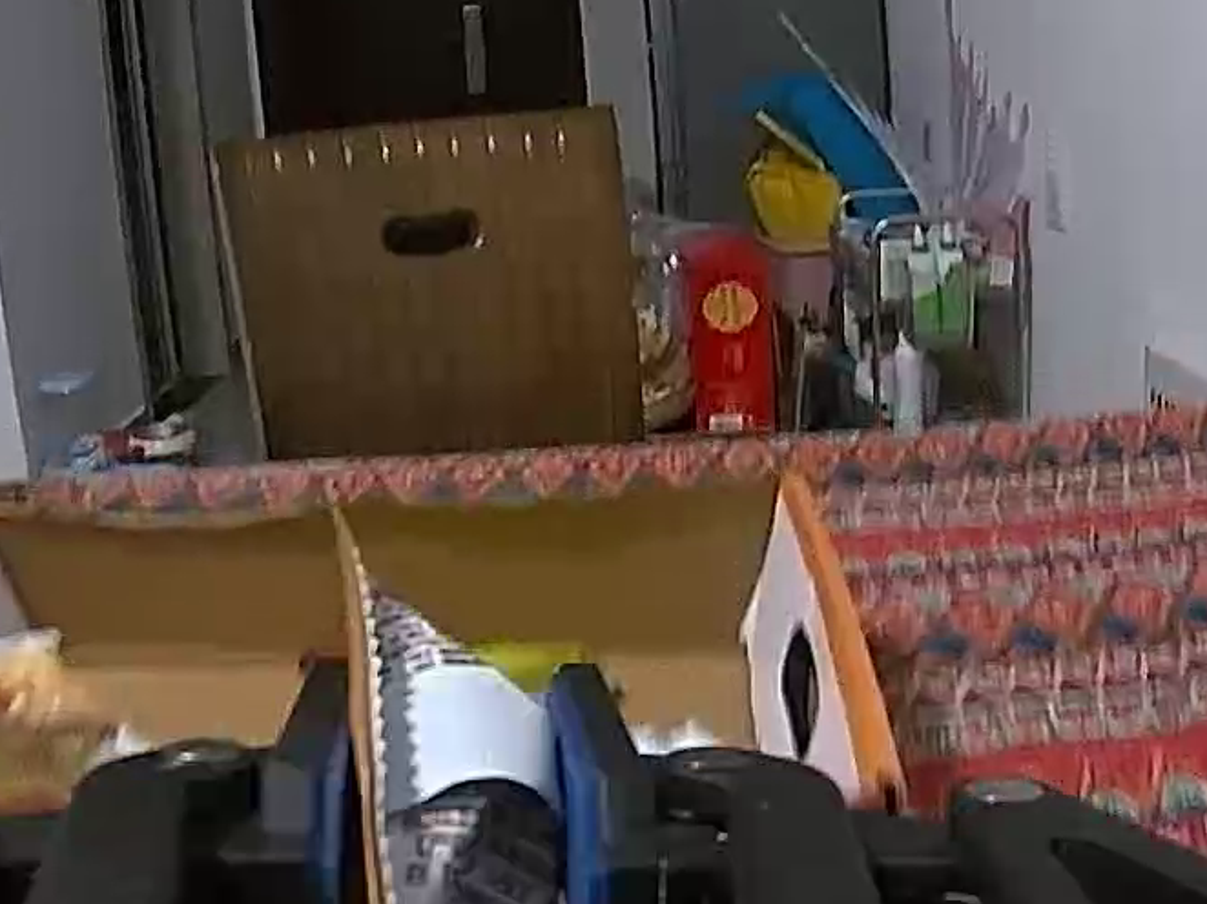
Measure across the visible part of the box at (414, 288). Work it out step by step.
Real size ≈ 37.4 cm
Edges: (239, 301), (632, 272)
Apparent size = √((632 - 239)² + (301 - 272)²) = 394 px
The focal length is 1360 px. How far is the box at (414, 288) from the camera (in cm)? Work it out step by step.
Distance from the camera = focal length × real size / apparent size = 1360 × 37.4 / 394 = 129.1 cm
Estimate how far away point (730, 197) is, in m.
3.084
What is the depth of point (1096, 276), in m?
1.677
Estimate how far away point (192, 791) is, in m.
0.092
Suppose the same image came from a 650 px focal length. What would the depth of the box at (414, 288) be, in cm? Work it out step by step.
Distance from the camera = focal length × real size / apparent size = 650 × 37.4 / 394 = 61.7 cm
